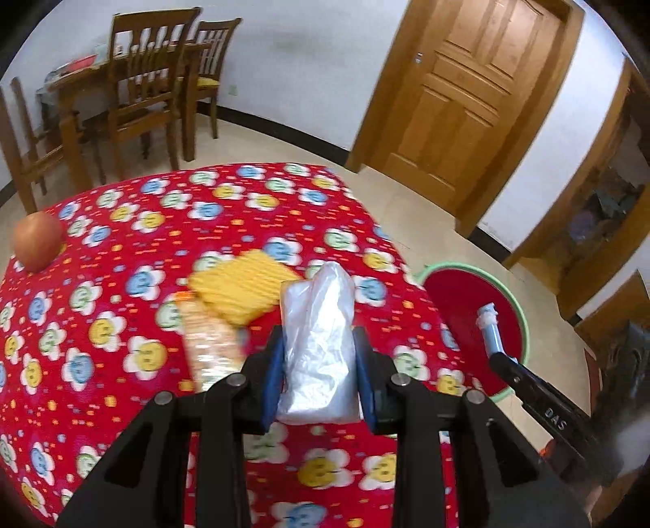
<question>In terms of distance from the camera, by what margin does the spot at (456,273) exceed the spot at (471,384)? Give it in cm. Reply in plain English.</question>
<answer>It's 18.4 centimetres deeper.</answer>
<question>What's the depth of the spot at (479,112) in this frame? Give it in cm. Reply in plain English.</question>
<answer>112.0 centimetres.</answer>
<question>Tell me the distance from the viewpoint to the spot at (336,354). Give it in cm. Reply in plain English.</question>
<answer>It's 9.8 centimetres away.</answer>
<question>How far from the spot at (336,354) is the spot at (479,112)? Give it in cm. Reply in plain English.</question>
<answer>Approximately 175.8 centimetres.</answer>
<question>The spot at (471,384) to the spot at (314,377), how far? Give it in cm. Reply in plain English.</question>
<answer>About 21.0 centimetres.</answer>
